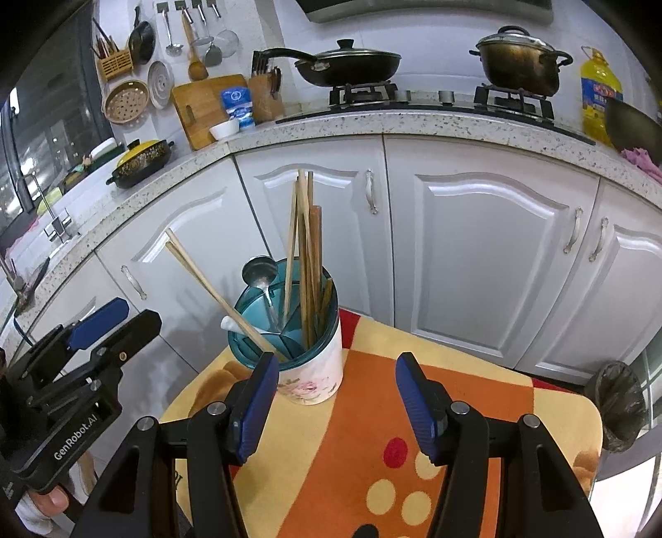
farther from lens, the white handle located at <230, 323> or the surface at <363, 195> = surface at <363, 195>
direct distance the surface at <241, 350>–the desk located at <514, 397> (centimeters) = 32.6
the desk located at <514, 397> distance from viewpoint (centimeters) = 23.9
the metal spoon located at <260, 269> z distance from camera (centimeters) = 26.4
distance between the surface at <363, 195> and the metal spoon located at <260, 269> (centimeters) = 36.6
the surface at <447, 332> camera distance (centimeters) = 71.7
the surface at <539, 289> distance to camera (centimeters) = 44.8
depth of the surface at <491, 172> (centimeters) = 35.7
